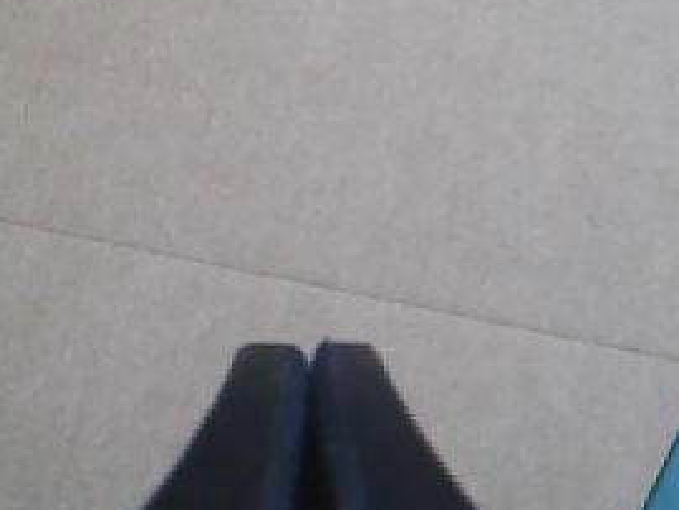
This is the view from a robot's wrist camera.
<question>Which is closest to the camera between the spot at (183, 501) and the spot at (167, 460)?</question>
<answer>the spot at (183, 501)</answer>
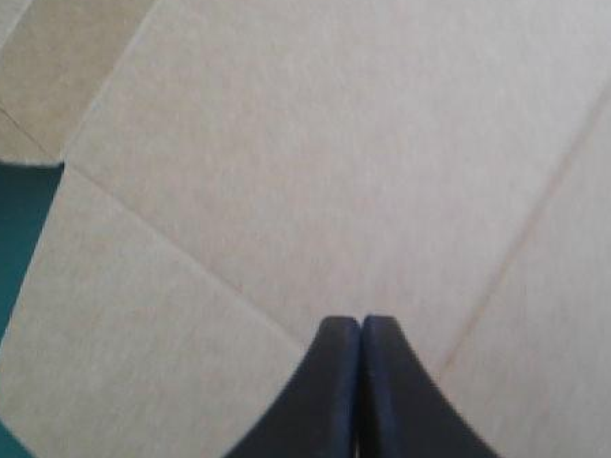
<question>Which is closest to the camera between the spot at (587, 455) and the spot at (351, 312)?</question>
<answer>the spot at (587, 455)</answer>
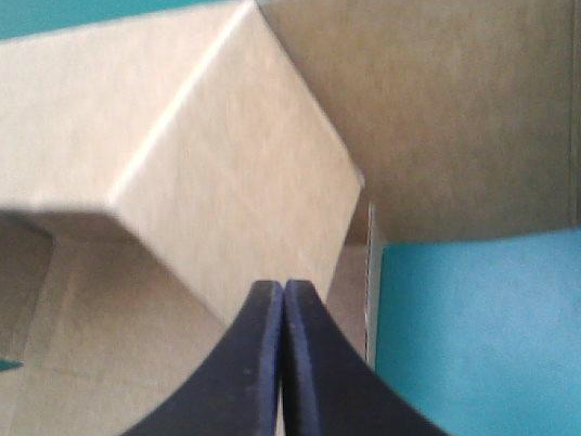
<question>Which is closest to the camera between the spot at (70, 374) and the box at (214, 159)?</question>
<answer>the box at (214, 159)</answer>
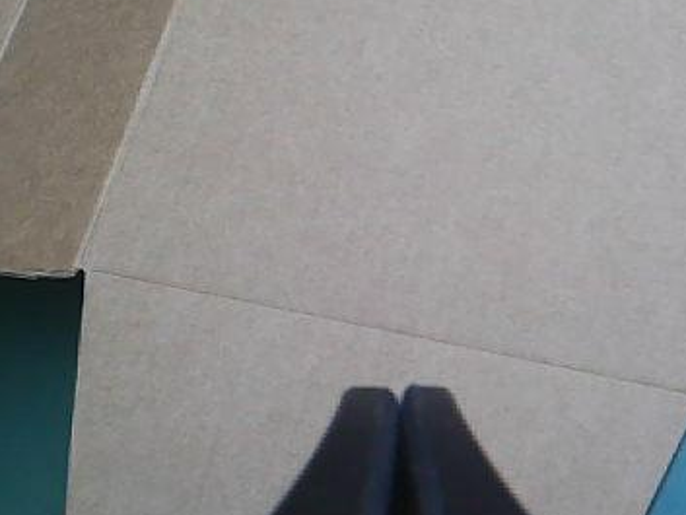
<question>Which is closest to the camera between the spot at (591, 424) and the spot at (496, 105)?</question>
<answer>the spot at (591, 424)</answer>
